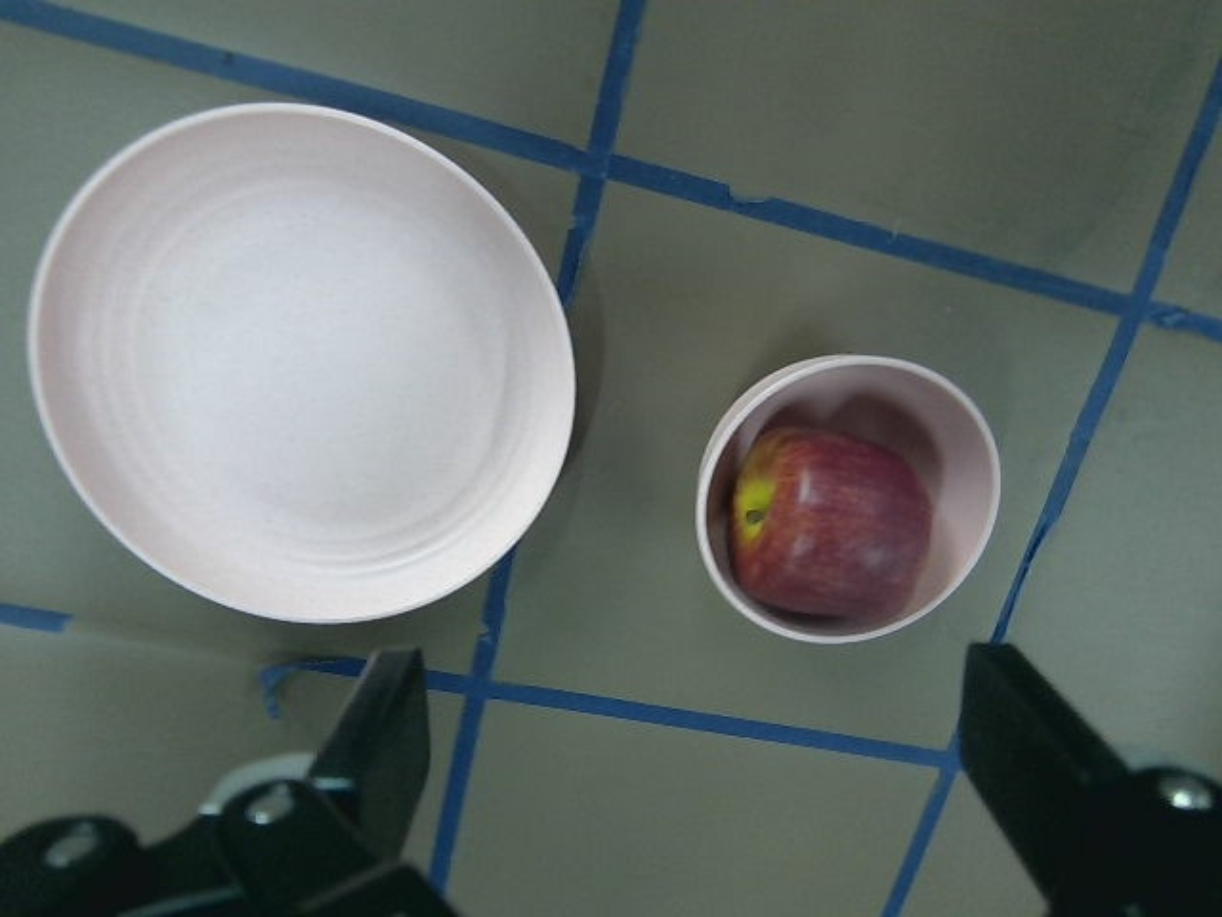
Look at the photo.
To push the bowl located at (x=892, y=402) off the nearer of the photo's left and right edges, which side of it do I poke, left or right? Left.
To fill a windowsill from end to end, which would you need a smaller number of, the apple or the plate located at (x=302, y=348)? The plate.
A case fits the apple snugly. Would there be room to spare if the plate located at (x=302, y=348) were put in it instead? No.
Turned upside down by a half turn, would the image show the apple in its right half? No.
After exchanging the two side halves of this picture, would the right half contain the apple? No.
